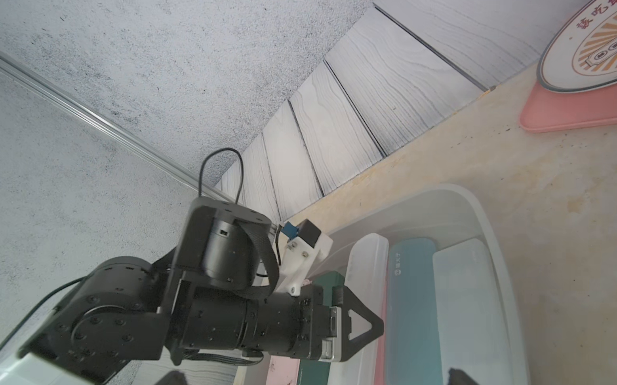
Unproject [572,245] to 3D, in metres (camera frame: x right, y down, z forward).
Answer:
(0.290, 0.054, 0.277)

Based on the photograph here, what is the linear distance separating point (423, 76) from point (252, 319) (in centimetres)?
51.2

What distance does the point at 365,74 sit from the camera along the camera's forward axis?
556 mm

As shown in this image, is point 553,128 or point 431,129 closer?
point 553,128

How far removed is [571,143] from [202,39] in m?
0.648

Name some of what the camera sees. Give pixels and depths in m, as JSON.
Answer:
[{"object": "pale blue case", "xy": [413, 321], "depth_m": 0.336}]

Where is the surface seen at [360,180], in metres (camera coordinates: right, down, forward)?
(0.131, -0.024, 0.663)

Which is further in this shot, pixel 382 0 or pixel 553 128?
pixel 382 0

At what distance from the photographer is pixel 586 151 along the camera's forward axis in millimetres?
318

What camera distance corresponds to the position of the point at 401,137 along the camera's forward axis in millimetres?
615

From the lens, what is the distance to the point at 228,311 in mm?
220

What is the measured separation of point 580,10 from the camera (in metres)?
0.404

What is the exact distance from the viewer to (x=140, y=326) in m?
0.191

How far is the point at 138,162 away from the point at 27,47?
297mm

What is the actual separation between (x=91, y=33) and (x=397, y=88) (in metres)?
0.648

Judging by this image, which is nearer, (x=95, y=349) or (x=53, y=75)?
(x=95, y=349)

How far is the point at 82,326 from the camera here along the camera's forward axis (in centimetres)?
18.3

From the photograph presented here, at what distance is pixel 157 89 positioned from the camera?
68.4 cm
